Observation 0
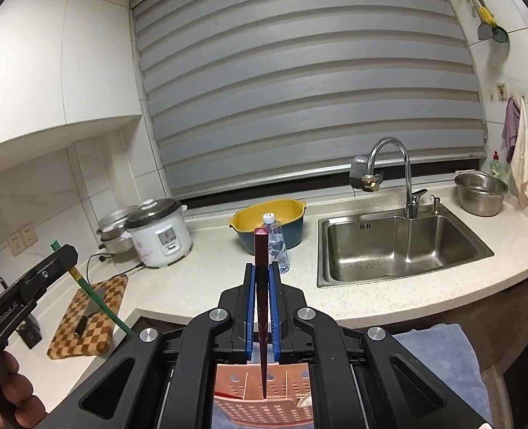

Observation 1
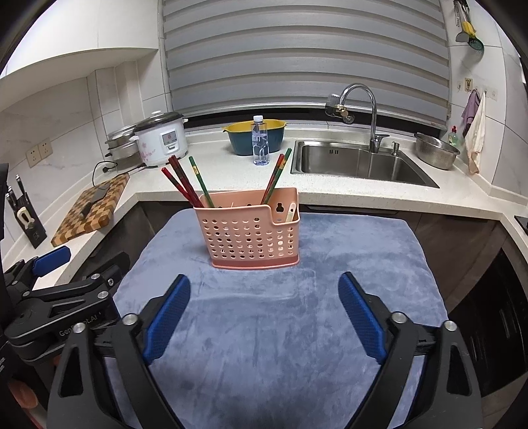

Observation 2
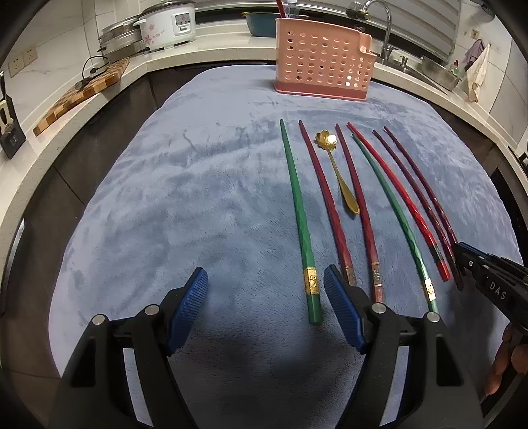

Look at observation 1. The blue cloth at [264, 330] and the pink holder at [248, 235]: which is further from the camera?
the pink holder
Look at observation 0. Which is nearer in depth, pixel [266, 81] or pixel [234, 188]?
pixel [266, 81]
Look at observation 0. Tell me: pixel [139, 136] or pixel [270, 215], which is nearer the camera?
pixel [270, 215]
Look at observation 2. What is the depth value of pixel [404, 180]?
0.198 m
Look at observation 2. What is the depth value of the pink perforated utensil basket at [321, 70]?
0.278 m
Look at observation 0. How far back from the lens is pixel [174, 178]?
1.105 m
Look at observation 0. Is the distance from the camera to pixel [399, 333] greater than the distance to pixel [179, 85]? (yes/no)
no
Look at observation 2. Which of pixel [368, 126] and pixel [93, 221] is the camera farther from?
pixel [368, 126]
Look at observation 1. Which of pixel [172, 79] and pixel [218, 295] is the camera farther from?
pixel [172, 79]
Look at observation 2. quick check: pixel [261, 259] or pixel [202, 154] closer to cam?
pixel [261, 259]
